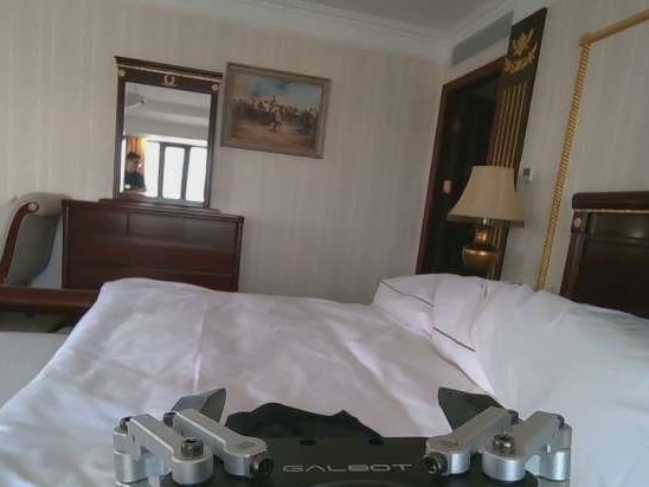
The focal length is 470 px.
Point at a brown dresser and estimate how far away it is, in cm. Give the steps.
Position in the image: (117, 239)
Edge pixels: (65, 244), (241, 246)
Size in pixels = sqrt((241 - 65)^2 + (246 - 244)^2) = 176 px
Physical size: about 113.1 cm
Depth = focal length * physical size / size in pixels = 470 * 113.1 / 176 = 302.0 cm
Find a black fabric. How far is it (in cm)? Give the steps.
Position in the image: (270, 421)
Edge pixels: (227, 420), (357, 420)
Size in pixels = 357 - 227 = 130 px
Physical size: about 18.8 cm
Depth = focal length * physical size / size in pixels = 470 * 18.8 / 130 = 68.0 cm
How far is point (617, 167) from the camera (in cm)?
212.4
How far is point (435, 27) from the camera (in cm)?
363.0
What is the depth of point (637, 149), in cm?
203.0
